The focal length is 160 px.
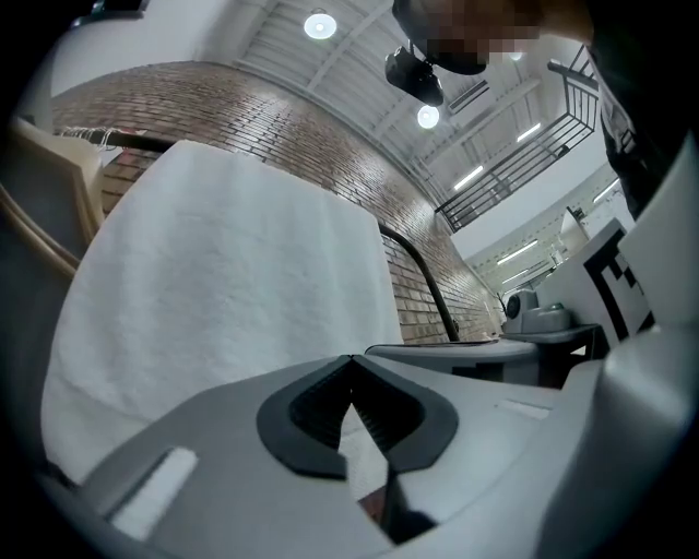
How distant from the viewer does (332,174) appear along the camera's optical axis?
91.2cm

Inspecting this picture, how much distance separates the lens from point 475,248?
2.944m

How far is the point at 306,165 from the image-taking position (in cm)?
76.1

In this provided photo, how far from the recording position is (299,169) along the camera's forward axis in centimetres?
69.5

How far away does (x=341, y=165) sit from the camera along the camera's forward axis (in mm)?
1091

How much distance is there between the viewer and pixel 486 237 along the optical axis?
280.8 cm

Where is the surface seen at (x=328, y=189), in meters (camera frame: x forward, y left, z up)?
(0.782, 0.113, 0.450)

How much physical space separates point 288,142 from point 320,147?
1.110 feet

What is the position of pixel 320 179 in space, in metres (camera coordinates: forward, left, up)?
(0.779, 0.155, 0.509)

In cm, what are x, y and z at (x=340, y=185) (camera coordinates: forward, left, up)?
(90.2, 6.0, 54.7)

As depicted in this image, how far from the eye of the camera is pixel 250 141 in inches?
22.18

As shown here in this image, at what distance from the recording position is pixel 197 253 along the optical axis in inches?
5.11

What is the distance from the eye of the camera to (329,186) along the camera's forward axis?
2.637 ft
